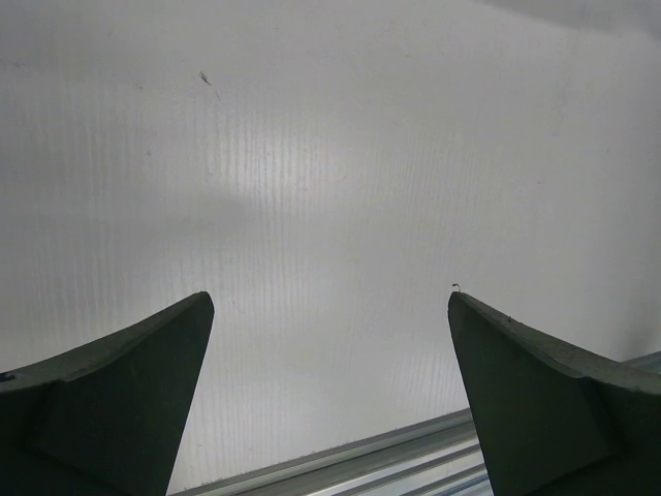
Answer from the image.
Measure pixel <102, 224> to pixel <221, 84>, straight line. Report lengths in cm. Answer in a sentence.
The distance of pixel <102, 224> from pixel <221, 84> is about 9.9 centimetres.
Let me know the depth of pixel <319, 141>. Report lengths in cm. Answer in a sentence.
The depth of pixel <319, 141> is 25.5 centimetres.
Tell me which of pixel <607, 355> and pixel <221, 84> is more distant from the lens. Answer in a sentence.
As for pixel <607, 355> and pixel <221, 84>, the farther away is pixel <607, 355>.
Depth estimate for pixel <308, 48>, please. Report lengths in cm. Answer in a sentence.
The camera is separated from pixel <308, 48> by 23.6 centimetres.
How far do you reckon pixel <308, 48> is from pixel <319, 141>, in cm? Answer in a sentence.
Going straight from pixel <308, 48> to pixel <319, 141> covers 5.3 centimetres.
Of the two, pixel <102, 224> and pixel <134, 377>, which one is farther back? Answer in a sentence.
Given pixel <102, 224> and pixel <134, 377>, the farther one from the lens is pixel <102, 224>.
Pixel <134, 377> to pixel <404, 406>, how far, in cm? Answer in a sentence.
Taking depth into account, pixel <134, 377> and pixel <404, 406> are 30.5 centimetres apart.
